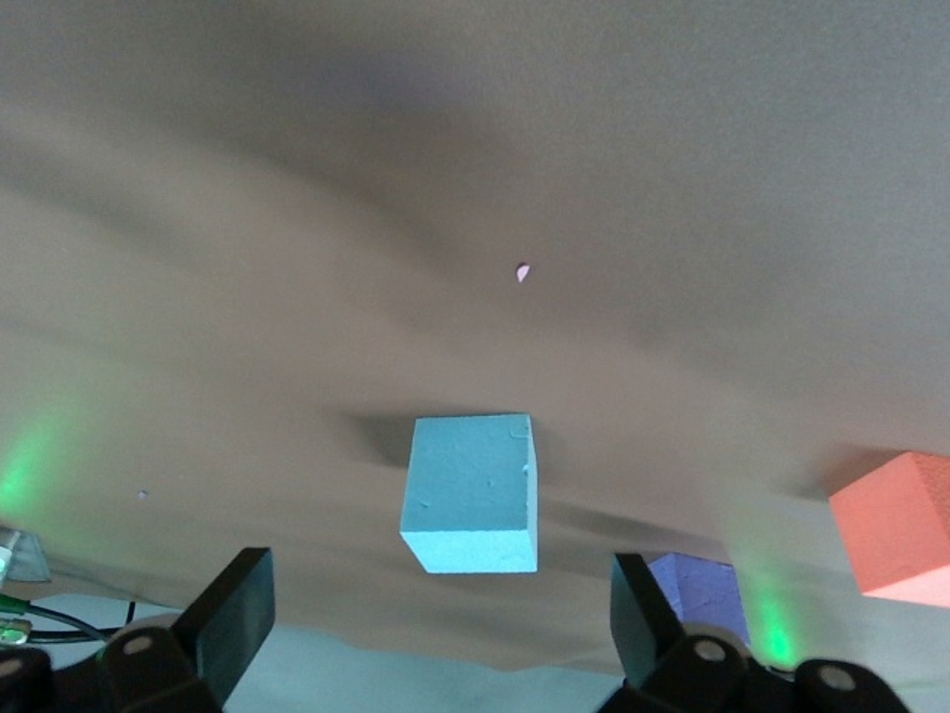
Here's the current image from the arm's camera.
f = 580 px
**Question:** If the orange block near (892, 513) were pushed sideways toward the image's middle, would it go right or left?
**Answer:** Left

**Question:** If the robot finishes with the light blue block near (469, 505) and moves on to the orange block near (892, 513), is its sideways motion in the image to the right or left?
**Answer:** Right

